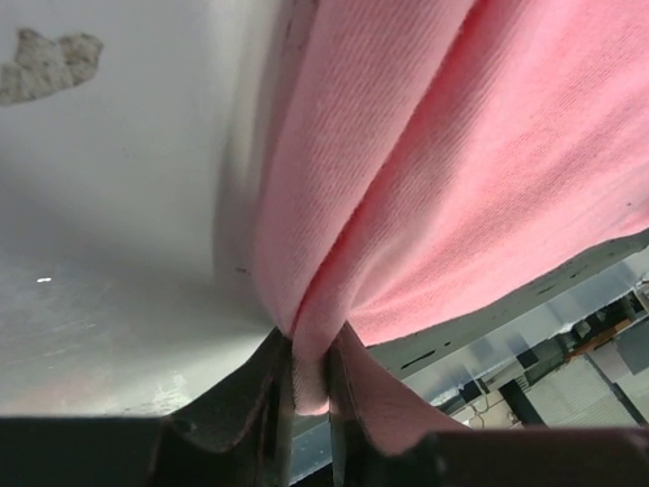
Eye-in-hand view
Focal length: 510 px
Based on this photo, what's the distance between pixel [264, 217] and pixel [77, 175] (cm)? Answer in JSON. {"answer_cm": 3.4}
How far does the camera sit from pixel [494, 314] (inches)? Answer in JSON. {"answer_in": 11.9}
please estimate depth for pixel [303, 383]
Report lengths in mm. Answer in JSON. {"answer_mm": 129}
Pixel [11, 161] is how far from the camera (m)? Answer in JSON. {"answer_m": 0.056}
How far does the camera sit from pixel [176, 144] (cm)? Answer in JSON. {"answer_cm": 6.8}
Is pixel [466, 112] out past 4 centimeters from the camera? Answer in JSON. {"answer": true}
